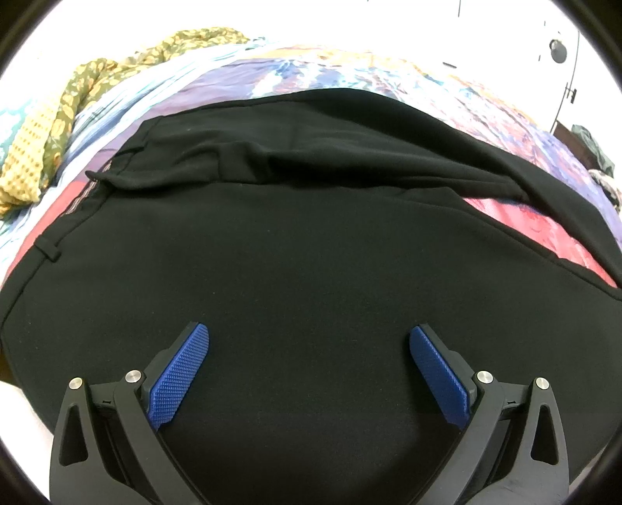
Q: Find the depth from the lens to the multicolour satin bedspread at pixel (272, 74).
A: 411 mm.
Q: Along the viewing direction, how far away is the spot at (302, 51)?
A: 750 mm.
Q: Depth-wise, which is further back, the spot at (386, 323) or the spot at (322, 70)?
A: The spot at (322, 70).
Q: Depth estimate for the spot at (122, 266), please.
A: 118 mm.
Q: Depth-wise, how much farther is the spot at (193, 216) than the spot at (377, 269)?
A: 22 mm.
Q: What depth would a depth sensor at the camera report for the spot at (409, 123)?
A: 203 mm.
